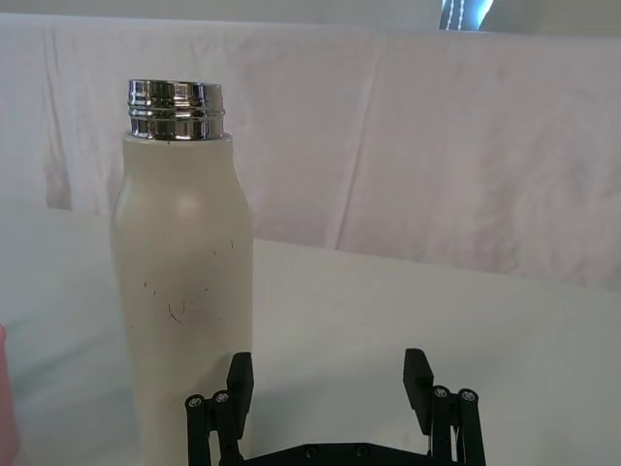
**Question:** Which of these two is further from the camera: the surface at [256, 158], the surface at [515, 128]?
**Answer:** The surface at [256, 158], by depth.

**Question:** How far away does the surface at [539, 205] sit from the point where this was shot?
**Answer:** The depth is 532 mm.

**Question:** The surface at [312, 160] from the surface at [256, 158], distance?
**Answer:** roughly 90 mm

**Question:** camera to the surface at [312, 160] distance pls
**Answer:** It's about 577 mm away.

